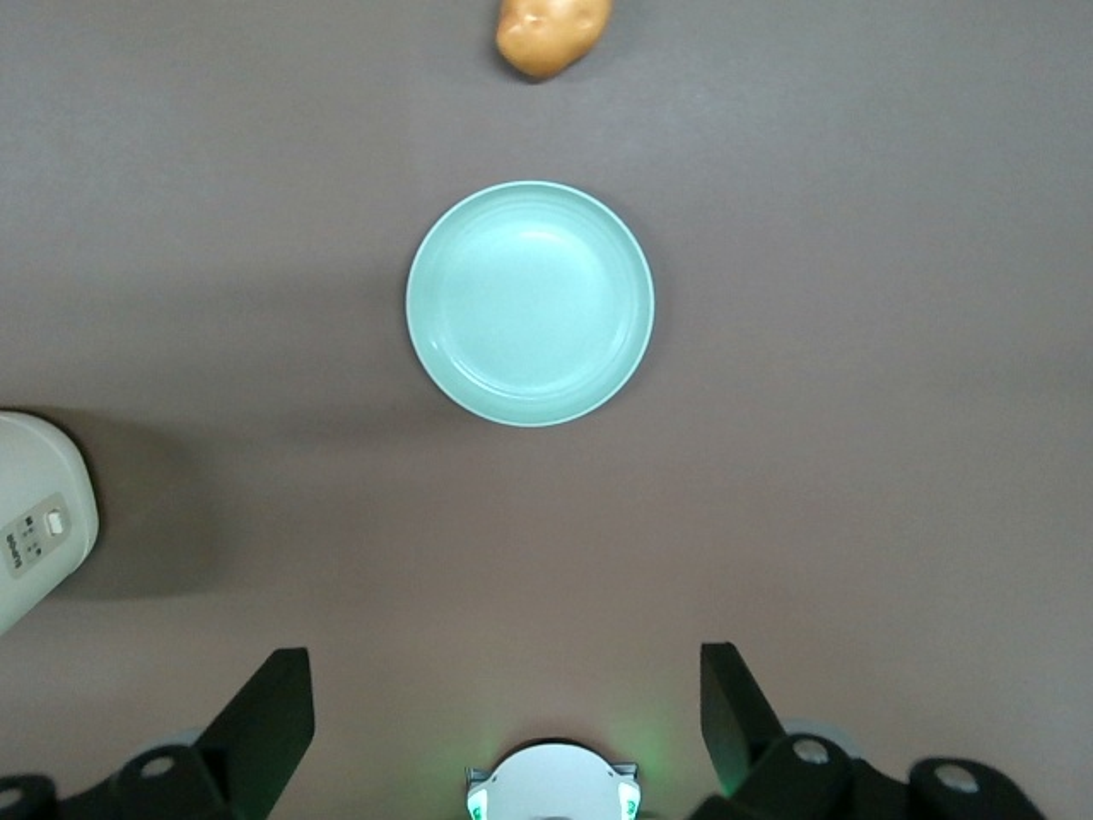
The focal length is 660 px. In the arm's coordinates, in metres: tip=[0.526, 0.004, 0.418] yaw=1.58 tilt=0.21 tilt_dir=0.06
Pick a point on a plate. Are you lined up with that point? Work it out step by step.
Plate: pixel (530, 289)
Going straight down, the gripper lands at: (537, 312)
Offset right in the image ≈ -0.006 m
Offset up in the image ≈ 0.019 m
Image right, in the arm's axes = (cos(yaw), sin(yaw)) = (cos(1.58), sin(1.58)) = (-0.009, 1.000)
Image up, in the arm's axes = (-sin(yaw), cos(yaw)) = (-1.000, -0.009)
Move = offset right × image right + offset up × image up = -0.006 × (-0.009, 1.000) + 0.019 × (-1.000, -0.009) = (-0.019, -0.006) m
New position = tip + move = (0.526, 0.004) + (-0.019, -0.006) = (0.507, -0.002) m
Distance to move = √((-0.019)² + (-0.006)²) = 0.01992 m
Lined up (within 0.02 m)? 0.01992 < 0.02, so yes
